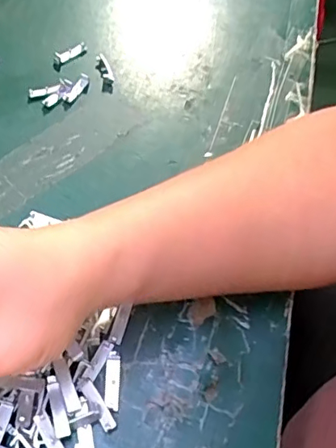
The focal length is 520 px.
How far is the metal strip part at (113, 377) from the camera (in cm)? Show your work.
Edge pixels: (114, 350), (110, 410)
Real size ≈ 3.1 cm
Size in pixels = √((114 − 110)² + (410 − 350)²) = 60 px
Depth = focal length × real size / size in pixels = 520 × 3.1 / 60 = 26.9 cm
